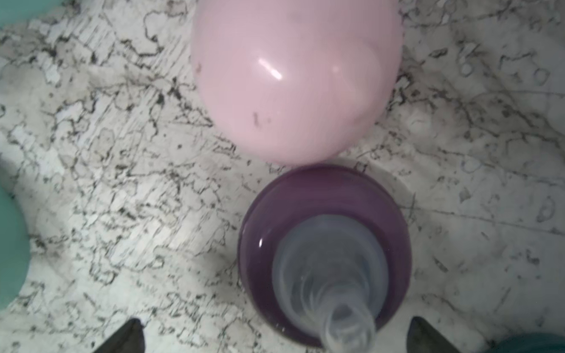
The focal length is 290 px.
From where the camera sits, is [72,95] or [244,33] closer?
[244,33]

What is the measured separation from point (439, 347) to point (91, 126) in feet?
0.473

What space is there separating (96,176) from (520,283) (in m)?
0.185

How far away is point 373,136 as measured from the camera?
117 mm

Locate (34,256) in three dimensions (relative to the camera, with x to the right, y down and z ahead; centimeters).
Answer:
(-11.0, 3.3, 12.4)

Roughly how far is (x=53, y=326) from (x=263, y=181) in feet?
0.376

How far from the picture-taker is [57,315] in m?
0.127

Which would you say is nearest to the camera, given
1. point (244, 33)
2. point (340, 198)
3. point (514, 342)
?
point (244, 33)

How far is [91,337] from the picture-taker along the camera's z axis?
12.8cm

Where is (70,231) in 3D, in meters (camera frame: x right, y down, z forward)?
(-0.093, 0.022, 0.123)

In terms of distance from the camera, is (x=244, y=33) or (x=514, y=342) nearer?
(x=244, y=33)

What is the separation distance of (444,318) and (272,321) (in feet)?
0.253

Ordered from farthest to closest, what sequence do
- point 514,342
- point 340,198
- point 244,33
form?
point 514,342 → point 340,198 → point 244,33

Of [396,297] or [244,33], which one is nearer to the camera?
[244,33]

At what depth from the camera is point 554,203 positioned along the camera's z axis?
0.120m

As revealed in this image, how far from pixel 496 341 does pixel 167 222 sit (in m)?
0.151

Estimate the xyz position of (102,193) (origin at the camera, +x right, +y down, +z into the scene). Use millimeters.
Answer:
(-77, 6, 121)

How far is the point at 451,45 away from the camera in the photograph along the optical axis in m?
0.114

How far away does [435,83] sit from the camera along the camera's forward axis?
0.378 ft

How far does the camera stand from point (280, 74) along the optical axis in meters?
0.068

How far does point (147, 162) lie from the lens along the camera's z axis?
4.69 inches

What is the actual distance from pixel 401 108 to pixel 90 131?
0.129 m

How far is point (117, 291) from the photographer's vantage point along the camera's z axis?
12.5cm
